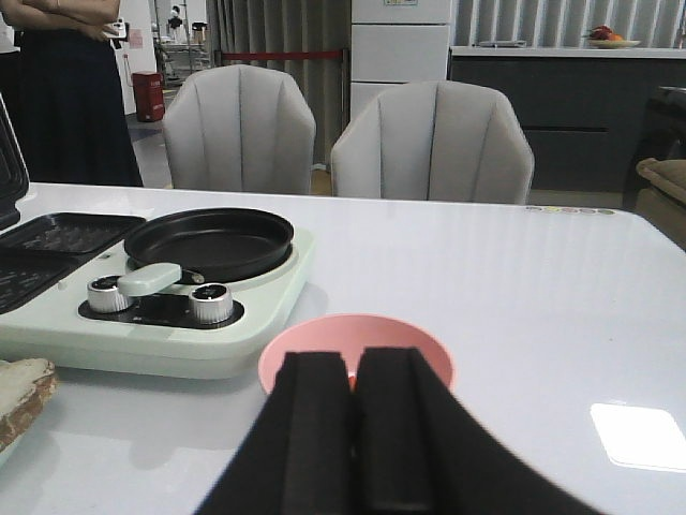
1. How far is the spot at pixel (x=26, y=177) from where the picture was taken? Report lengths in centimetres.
64.3 centimetres
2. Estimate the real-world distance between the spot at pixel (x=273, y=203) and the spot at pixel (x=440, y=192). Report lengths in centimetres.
57.9 centimetres
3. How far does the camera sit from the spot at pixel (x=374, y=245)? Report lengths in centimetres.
71.2 centimetres
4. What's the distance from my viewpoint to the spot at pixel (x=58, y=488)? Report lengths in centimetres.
32.9 centimetres
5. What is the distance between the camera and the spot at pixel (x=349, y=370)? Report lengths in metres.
0.412 metres
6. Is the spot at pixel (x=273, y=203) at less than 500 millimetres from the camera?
nope
